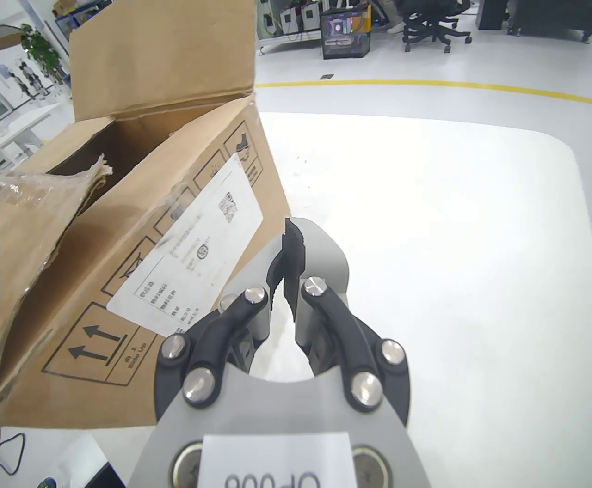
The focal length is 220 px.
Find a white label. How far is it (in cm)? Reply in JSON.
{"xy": [194, 245], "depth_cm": 14.9}
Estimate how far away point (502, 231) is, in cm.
22.2
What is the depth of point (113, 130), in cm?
26.8
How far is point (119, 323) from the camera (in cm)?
11.0
